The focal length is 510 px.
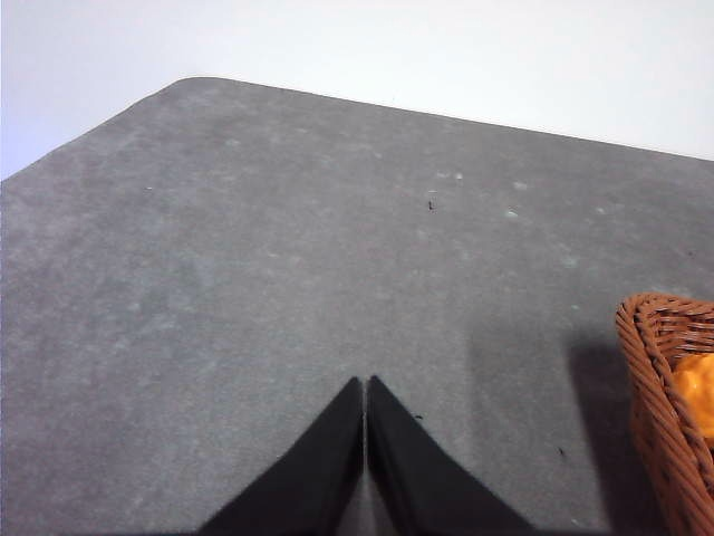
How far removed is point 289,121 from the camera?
632 mm

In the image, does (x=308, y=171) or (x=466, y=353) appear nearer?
(x=466, y=353)

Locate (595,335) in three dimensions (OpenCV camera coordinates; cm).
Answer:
(15.6, 4.8, 35.4)

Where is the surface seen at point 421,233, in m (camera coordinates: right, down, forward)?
(0.043, -0.029, 0.441)

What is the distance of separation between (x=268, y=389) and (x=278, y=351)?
30mm

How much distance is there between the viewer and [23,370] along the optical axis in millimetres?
263

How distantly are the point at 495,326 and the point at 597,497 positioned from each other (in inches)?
4.92

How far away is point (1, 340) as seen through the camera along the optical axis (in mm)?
277

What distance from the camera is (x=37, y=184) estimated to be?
16.40 inches

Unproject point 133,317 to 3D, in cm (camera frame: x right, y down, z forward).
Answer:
(-14.3, 3.0, 30.6)

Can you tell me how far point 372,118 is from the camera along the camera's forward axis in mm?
684

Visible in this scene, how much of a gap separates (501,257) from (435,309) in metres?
0.104

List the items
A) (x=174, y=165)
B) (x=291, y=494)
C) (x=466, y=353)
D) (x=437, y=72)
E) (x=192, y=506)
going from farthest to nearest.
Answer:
1. (x=437, y=72)
2. (x=174, y=165)
3. (x=466, y=353)
4. (x=192, y=506)
5. (x=291, y=494)

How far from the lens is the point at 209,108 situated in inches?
24.79

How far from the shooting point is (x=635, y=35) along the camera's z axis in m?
0.652

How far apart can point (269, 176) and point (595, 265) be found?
0.308m

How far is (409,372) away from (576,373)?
4.21 inches

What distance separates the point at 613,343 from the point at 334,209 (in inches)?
9.78

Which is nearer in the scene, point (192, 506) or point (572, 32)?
point (192, 506)

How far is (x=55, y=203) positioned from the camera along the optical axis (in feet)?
1.305

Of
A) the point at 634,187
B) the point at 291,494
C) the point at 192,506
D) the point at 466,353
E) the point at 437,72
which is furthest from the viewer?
the point at 437,72

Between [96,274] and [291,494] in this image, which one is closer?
[291,494]

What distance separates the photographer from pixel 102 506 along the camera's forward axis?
0.211 m
